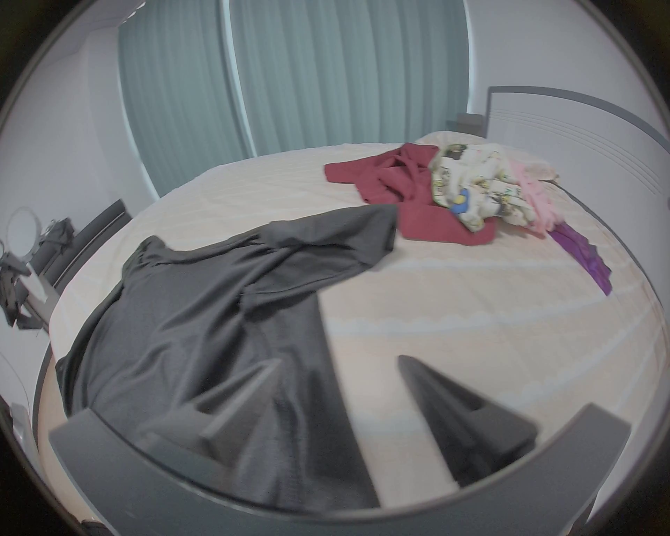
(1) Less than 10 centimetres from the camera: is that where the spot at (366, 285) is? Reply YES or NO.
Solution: NO
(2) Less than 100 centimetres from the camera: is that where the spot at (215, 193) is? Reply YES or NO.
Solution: YES
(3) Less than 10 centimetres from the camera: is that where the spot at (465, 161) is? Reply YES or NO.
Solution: NO
